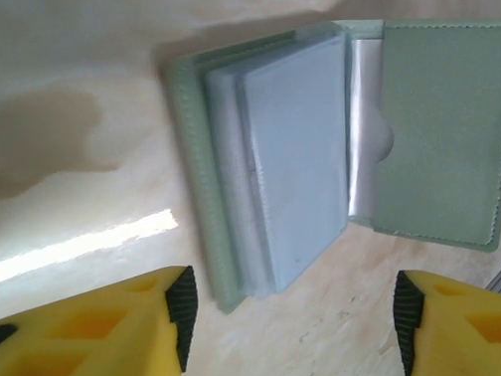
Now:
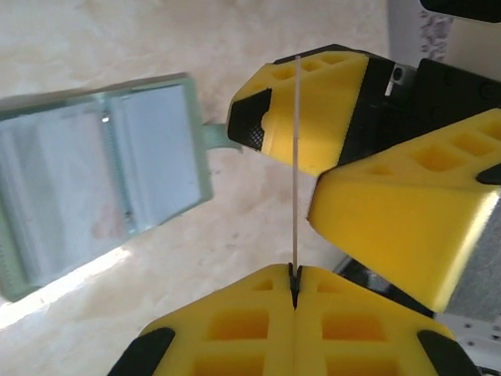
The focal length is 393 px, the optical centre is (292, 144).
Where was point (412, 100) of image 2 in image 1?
moved
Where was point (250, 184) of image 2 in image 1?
hidden
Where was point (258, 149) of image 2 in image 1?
moved
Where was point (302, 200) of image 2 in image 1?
[434, 253]
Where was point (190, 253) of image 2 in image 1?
[294, 324]
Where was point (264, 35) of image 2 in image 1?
[457, 12]
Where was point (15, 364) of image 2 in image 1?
out of view
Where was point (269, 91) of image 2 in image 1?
moved
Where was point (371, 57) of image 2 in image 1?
moved
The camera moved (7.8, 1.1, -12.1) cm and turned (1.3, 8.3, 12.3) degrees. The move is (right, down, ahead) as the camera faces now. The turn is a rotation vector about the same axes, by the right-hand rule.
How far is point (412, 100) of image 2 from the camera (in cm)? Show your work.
Match in image 1: it moved, so can't triangulate
Estimated depth ≈ 16.7 cm
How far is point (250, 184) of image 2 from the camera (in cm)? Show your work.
Match in image 1: hidden, so can't triangulate
Estimated depth ≈ 38.7 cm
